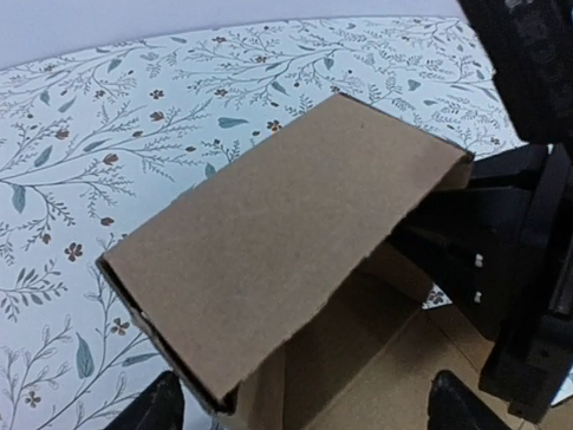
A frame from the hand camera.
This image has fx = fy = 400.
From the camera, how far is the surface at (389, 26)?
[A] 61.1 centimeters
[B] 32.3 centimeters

[A] 61.1 centimeters

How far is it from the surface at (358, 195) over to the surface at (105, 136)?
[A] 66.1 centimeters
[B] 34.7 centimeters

[B] 34.7 centimeters

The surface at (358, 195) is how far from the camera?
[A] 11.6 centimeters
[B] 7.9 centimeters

[A] 11.6 centimeters

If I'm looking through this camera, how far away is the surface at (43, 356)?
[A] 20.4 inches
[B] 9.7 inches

[B] 9.7 inches

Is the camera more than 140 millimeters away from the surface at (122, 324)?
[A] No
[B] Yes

[B] Yes

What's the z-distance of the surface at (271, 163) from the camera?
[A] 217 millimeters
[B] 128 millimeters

[B] 128 millimeters

